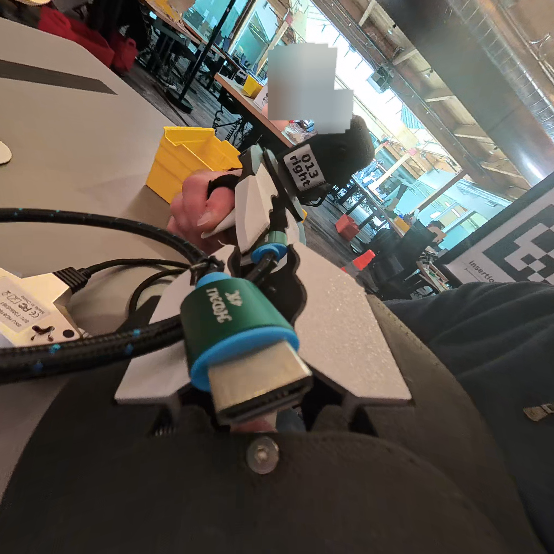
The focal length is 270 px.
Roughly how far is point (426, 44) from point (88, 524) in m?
4.948

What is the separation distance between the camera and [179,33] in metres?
2.956

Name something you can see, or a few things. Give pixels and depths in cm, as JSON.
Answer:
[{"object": "green plug", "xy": [238, 336], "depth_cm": 5.7}]

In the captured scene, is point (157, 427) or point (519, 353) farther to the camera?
point (519, 353)

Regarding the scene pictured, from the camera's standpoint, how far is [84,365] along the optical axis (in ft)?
0.193

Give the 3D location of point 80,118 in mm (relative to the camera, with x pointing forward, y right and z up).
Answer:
(435, -341, 276)

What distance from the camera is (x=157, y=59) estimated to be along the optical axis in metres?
3.192

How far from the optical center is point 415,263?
8.312 feet

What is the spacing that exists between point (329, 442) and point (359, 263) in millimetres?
1496

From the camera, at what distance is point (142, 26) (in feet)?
8.480

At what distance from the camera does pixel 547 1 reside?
9.032ft

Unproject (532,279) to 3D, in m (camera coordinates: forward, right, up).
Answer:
(0.599, 0.539, -0.003)

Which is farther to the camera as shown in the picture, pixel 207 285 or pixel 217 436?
pixel 207 285

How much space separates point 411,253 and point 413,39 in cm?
304.9

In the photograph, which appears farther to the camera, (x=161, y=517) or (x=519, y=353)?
(x=519, y=353)

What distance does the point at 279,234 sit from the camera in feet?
0.484

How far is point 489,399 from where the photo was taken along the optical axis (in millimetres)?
276

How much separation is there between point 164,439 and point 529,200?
2.713 feet
